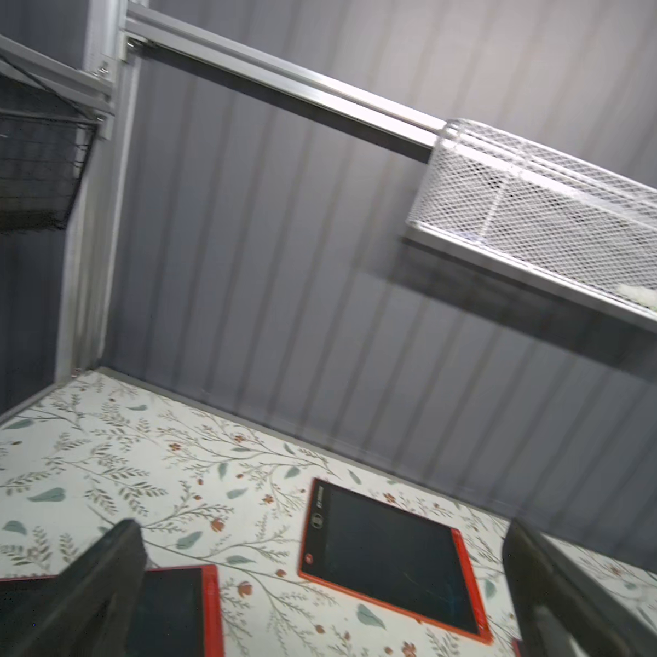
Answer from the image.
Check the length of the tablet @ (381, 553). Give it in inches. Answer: 8.8 in
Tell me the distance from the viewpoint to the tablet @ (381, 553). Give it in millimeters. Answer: 450 mm
